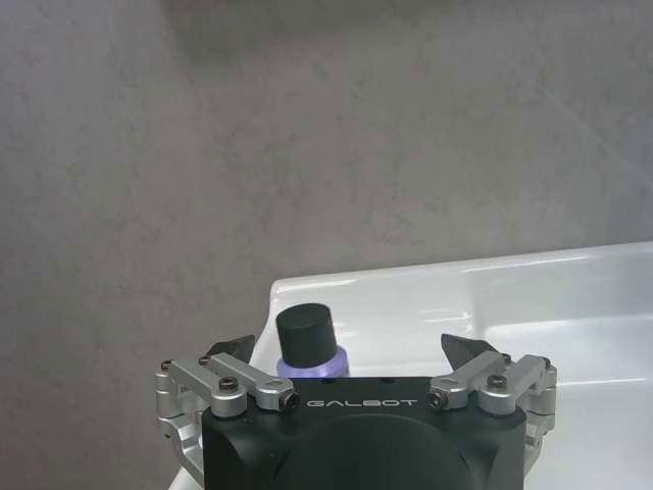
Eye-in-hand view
### will need to grip the black cap at 304,326, how wide is it
1.2 in

